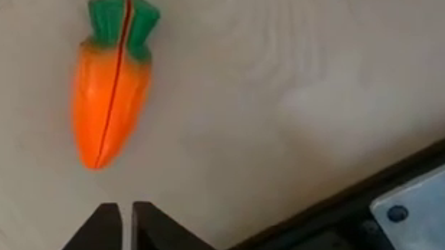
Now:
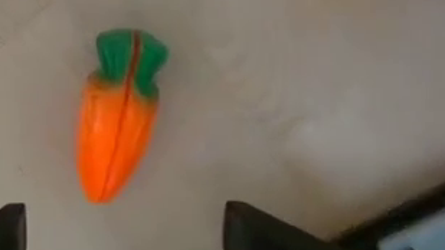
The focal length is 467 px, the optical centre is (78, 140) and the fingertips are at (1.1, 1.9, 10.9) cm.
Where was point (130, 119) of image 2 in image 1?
[123, 84]
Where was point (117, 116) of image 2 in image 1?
[110, 82]
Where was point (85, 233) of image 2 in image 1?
[83, 201]
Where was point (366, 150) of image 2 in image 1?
[360, 111]
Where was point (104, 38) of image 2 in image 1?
[96, 2]
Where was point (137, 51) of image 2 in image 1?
[129, 14]
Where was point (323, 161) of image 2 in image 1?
[318, 124]
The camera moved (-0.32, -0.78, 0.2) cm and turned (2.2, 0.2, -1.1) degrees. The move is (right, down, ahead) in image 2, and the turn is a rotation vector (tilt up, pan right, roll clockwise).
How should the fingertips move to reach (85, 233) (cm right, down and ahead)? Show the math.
Match in image 1: (83, 201)
Lens distortion: small
With the camera's turn undone = (83, 201) rotated by (-2.2, -0.2, 1.1) degrees = (80, 219)
Shift in y = 219 - 233 = -14 px
Pixels from centre = 219 - 140 = 79 px
Depth = (focal length * move down - pixels from centre * move ahead) / shift = (467 * (-0.78) - 79 * 0.2) / (-14) = (-364.26 - 15.8) / (-14) = -380.06 / (-14) = 27.1 cm
Right of the camera = (x - centre x) * depth / focal length = (85 - 78) * 27.1 / 467 = 0.4 cm
Down from the camera = (y - centre y) * depth / focal length = (233 - 140) * 27.1 / 467 = 5.4 cm
Offset = (right, down, depth) - fingertips = (0.4, 5.4, 27.1) - (1.1, 1.9, 10.9) = (-0.7, 3.5, 16.2) cm
Between the fingers? no
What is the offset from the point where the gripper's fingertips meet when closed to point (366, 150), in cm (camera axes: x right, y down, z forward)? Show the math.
Match in image 1: (360, 111)
Lens distortion: small
With the camera's turn undone = (360, 111) rotated by (-2.2, -0.2, 1.1) degrees = (358, 134)
Shift in y = 134 - 150 = -16 px
Pixels from centre = 134 - 140 = -6 px
Depth = (focal length * move down - pixels from centre * move ahead) / shift = (467 * (-0.78) - (-6) * 0.2) / (-16) = (-364.26 - (-1.2)) / (-16) = -363.06 / (-16) = 22.7 cm
Right of the camera ≈ 14.2 cm
Down from the camera ≈ 0.5 cm
Offset = (right, down, depth) - fingertips = (14.2, 0.5, 22.7) - (1.1, 1.9, 10.9) = (13.1, -1.4, 11.8) cm
Between the fingers? no
